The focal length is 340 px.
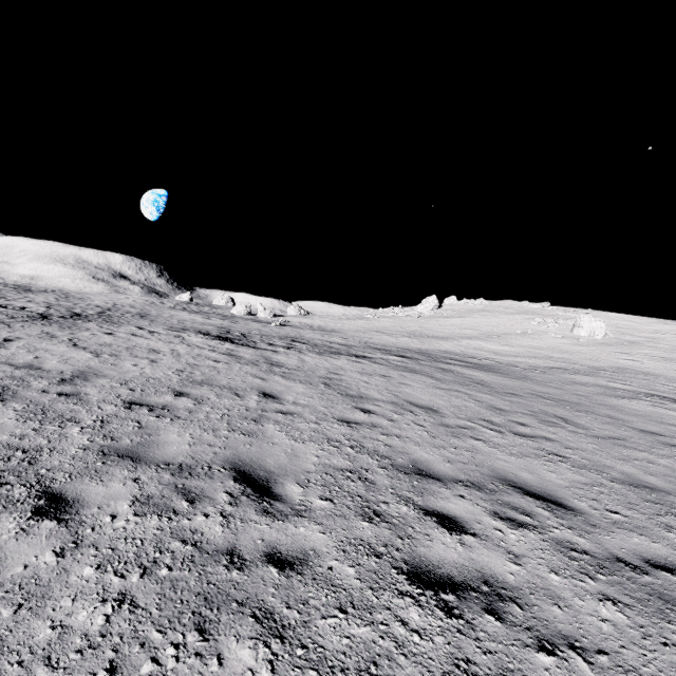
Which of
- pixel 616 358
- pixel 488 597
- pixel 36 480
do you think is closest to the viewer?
pixel 488 597

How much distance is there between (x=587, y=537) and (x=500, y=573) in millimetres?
1664

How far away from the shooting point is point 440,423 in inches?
309

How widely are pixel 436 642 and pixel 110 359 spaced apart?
1026 centimetres

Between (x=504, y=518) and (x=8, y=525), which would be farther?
(x=504, y=518)

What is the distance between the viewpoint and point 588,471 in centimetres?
614

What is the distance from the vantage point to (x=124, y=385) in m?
7.42

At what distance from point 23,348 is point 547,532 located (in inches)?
507

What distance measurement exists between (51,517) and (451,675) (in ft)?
11.7

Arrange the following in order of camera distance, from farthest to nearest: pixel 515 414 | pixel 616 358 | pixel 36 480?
1. pixel 616 358
2. pixel 515 414
3. pixel 36 480

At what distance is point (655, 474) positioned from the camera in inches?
253

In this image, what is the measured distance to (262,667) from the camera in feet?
6.90

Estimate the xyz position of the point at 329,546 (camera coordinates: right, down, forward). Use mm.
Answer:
(-87, 2017, 3268)

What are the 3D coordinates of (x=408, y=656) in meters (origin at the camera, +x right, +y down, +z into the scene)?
(0.48, 2.18, 2.31)

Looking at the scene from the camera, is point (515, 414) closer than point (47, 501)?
No

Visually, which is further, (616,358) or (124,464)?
(616,358)

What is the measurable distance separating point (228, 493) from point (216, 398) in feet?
12.3

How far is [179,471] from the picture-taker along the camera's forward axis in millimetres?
4223

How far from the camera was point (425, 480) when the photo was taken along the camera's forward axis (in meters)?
4.93

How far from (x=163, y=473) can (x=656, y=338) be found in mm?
45842

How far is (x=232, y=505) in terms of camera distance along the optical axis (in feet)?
12.1

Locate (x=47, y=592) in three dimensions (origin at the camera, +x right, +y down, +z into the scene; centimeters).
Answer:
(-205, 179, 238)

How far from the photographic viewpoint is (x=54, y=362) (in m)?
8.46
